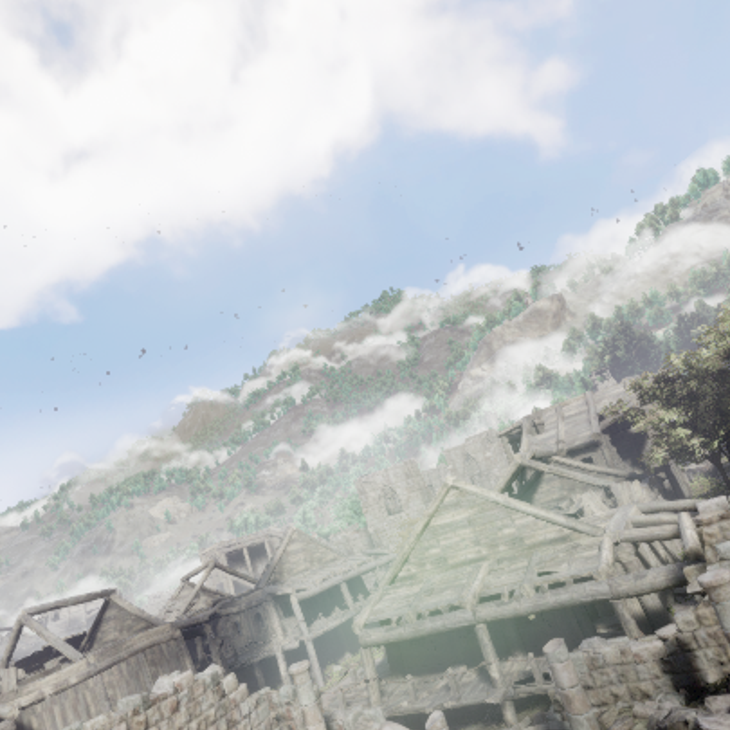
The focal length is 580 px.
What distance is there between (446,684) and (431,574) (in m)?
3.70

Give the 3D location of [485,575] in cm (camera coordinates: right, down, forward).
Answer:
(401, 725, 1981)

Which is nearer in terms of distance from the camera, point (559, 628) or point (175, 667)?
point (559, 628)

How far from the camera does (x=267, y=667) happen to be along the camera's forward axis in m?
34.4

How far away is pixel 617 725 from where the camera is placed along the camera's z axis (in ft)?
42.5

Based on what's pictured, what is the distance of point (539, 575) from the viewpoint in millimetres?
18342

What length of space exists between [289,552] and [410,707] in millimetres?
20633

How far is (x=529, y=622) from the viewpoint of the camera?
1976 cm

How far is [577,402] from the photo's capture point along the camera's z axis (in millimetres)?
40477

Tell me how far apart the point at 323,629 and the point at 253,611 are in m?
5.04

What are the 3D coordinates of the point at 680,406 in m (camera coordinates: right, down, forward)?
(15.36, 2.18, 29.46)

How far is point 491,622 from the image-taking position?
60.2 ft

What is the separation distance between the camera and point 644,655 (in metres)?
14.2

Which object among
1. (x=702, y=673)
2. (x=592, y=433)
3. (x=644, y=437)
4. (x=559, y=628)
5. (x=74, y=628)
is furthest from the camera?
(x=74, y=628)

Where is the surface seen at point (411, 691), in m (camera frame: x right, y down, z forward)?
(1.46, 10.80, 18.95)

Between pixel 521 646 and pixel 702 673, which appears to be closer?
pixel 702 673

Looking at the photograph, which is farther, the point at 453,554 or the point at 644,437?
the point at 644,437

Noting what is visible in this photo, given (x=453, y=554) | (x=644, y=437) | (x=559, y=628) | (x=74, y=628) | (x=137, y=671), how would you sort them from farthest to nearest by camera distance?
1. (x=74, y=628)
2. (x=644, y=437)
3. (x=137, y=671)
4. (x=453, y=554)
5. (x=559, y=628)

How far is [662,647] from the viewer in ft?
46.0

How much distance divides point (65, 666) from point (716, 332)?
3310cm

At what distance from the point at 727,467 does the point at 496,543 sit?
36.9 metres

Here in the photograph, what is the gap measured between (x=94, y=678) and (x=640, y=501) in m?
24.5

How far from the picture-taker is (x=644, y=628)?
711 inches
